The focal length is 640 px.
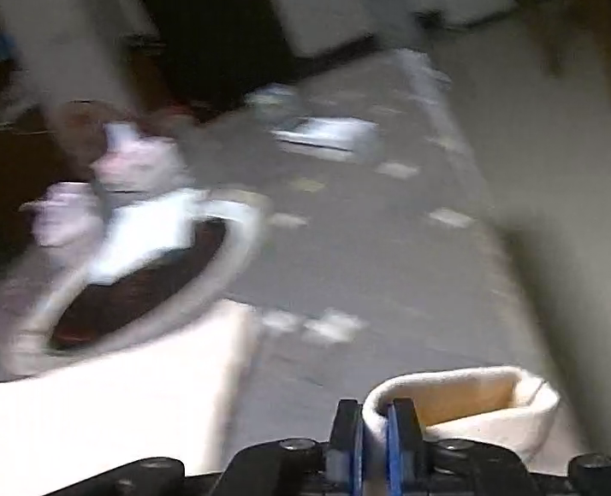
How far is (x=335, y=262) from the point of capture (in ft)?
1.553

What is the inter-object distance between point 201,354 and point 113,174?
0.650 metres

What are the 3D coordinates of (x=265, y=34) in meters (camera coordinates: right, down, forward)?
(-0.334, -1.671, 4.803)

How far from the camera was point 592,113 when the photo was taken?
218.5 centimetres

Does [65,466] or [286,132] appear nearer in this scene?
[65,466]

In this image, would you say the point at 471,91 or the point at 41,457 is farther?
the point at 471,91

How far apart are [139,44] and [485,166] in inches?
127.18

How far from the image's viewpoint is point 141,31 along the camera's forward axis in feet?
15.644

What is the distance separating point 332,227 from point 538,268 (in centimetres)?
114.7

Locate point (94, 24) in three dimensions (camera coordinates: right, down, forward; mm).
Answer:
(-1520, -1576, 4152)

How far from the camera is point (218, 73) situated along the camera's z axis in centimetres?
493.3

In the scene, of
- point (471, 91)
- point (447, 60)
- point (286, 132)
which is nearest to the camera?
point (286, 132)

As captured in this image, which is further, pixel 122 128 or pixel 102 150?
pixel 102 150

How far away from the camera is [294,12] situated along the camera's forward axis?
472.7 cm

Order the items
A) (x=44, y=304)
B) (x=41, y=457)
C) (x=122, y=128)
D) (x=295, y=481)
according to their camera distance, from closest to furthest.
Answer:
(x=295, y=481) → (x=41, y=457) → (x=44, y=304) → (x=122, y=128)

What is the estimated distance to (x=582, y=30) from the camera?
3159 millimetres

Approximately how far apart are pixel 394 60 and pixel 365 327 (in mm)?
730

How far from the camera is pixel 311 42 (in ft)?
15.773

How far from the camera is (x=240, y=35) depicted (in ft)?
15.768

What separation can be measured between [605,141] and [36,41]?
3.786 m

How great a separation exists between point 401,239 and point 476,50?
356.1 centimetres

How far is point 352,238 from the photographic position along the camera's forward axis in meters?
0.498

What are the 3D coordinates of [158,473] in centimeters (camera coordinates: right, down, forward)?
(-2.2, 3.3, 8.8)
